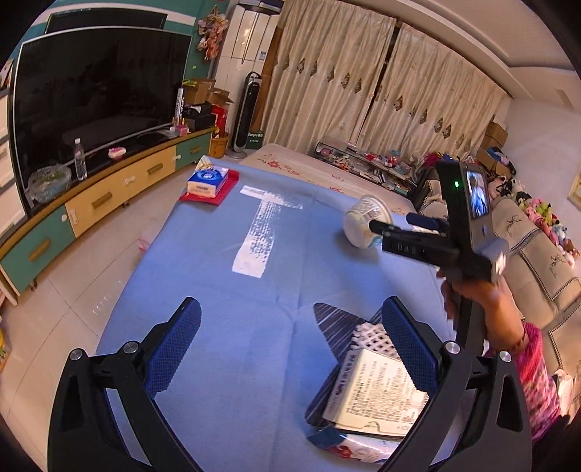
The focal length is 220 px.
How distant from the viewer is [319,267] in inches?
12.05

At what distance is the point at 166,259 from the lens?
242 millimetres

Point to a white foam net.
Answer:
[370, 334]

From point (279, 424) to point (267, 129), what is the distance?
2932 mm

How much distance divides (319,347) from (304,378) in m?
0.040

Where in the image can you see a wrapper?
(348, 446)

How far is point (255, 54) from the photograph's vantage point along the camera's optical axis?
175.9 centimetres

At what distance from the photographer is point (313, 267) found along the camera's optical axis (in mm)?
304

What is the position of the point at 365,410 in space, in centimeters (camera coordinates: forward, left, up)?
(13.5, -6.2, -14.0)

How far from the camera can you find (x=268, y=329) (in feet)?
0.710

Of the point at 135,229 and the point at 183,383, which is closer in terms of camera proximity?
the point at 183,383

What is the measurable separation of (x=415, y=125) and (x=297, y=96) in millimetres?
1489

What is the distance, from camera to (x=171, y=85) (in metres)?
1.317

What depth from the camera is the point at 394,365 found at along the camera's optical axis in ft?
0.527

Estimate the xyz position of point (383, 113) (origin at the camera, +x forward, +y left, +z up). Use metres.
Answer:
(2.255, -1.165, 1.546)

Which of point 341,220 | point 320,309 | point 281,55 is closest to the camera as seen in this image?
point 320,309

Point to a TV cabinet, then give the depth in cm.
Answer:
[109, 196], 99.0 cm

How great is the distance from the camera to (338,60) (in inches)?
76.35

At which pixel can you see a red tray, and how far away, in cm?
(226, 187), 39.0 cm

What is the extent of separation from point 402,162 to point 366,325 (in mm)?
2783

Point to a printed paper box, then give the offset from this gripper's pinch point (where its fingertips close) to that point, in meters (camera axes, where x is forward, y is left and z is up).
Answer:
(377,392), offset (0.014, -0.075, -0.094)

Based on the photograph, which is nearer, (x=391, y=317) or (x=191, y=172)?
(x=391, y=317)
